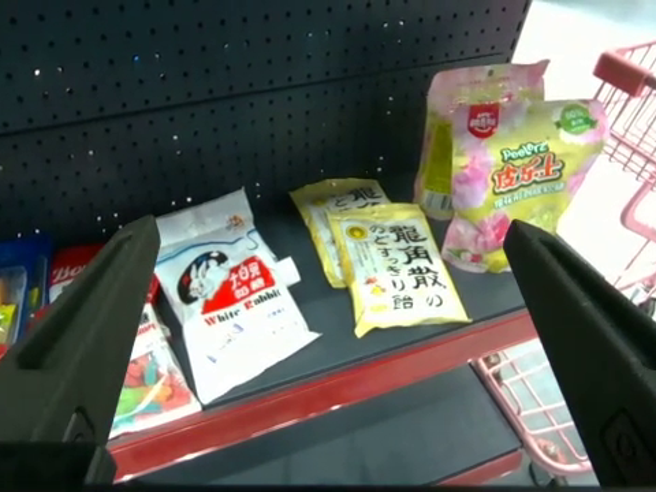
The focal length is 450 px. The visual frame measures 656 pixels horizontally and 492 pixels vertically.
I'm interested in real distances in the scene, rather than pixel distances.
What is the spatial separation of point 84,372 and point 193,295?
404 millimetres

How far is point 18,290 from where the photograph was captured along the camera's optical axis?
0.481 m

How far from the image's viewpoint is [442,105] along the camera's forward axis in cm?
52.8

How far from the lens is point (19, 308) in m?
0.466

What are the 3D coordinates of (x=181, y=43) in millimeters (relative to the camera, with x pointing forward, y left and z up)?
(484, 161, 222)

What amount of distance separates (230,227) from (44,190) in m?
0.229

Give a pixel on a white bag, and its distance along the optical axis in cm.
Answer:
(234, 293), 48.5 cm

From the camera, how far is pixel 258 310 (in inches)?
18.87

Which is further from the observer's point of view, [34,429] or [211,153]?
[211,153]

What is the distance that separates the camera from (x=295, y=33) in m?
0.528

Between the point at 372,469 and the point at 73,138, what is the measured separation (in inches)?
27.27

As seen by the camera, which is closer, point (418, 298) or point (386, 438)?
point (418, 298)

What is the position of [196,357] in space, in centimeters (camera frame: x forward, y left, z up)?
(45.0, 13.6, -11.5)

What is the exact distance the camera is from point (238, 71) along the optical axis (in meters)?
0.528

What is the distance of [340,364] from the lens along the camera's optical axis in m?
0.475

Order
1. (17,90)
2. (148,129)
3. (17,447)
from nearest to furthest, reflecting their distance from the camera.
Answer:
(17,447) < (17,90) < (148,129)

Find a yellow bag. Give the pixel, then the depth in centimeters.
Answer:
(398,267), 54.4 centimeters

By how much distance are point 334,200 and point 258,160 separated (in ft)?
0.387

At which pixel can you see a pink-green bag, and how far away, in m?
(521, 178), 0.515 m

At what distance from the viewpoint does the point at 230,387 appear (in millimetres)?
444
